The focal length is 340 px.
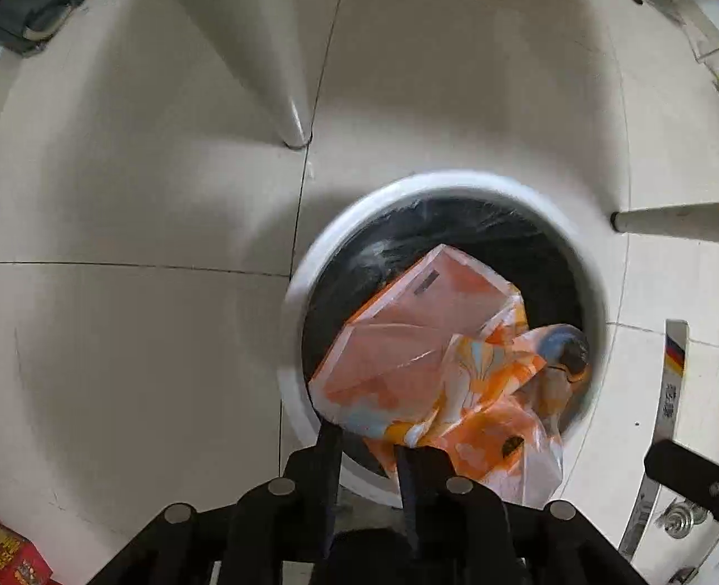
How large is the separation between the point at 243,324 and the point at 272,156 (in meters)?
0.224

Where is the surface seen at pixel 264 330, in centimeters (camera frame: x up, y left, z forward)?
(-4.8, 12.4, 43.4)

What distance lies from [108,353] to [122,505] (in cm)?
29.9

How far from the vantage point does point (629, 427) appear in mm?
522

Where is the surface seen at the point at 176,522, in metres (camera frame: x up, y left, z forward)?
(-0.053, 0.044, 0.060)

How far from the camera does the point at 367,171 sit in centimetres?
43.0

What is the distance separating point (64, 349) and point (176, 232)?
0.934 ft

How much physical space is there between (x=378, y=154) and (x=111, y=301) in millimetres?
429

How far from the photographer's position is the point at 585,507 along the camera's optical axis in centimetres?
53.2

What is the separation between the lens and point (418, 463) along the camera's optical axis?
8.8 centimetres

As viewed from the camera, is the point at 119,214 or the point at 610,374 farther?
the point at 610,374

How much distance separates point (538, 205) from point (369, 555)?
1.527 ft

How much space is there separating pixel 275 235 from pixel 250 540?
402 mm

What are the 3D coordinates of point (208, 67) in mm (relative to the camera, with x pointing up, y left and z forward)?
(343, 220, 397)

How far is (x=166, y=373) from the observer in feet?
1.389

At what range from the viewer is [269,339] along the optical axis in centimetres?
43.5

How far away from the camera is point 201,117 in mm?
404

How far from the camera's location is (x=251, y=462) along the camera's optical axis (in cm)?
44.6

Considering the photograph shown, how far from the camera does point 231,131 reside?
0.410 metres

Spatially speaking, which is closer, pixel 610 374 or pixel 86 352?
pixel 86 352
